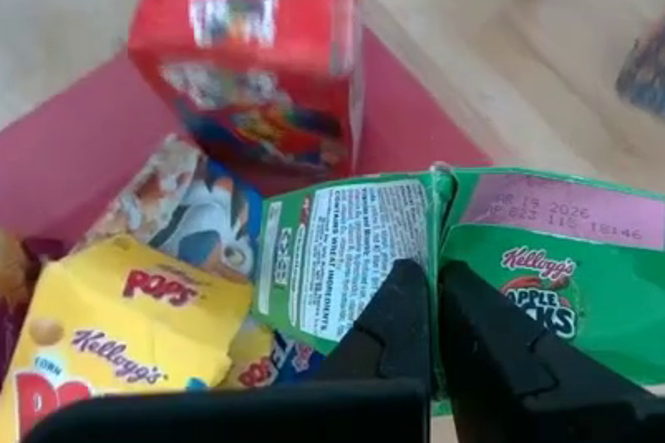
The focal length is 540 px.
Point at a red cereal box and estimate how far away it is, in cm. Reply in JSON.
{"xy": [244, 34], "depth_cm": 16.7}
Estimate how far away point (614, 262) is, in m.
0.11
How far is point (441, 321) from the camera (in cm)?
9.1
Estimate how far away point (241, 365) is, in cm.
18.6
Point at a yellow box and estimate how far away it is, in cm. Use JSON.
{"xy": [135, 319], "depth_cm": 17.6}
